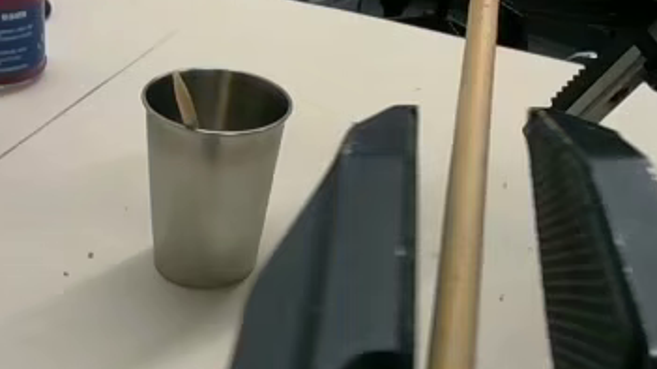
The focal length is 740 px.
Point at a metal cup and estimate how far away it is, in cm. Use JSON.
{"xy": [212, 177], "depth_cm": 31.2}
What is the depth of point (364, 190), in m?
0.076
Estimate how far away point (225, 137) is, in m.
0.304
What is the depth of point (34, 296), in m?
0.310
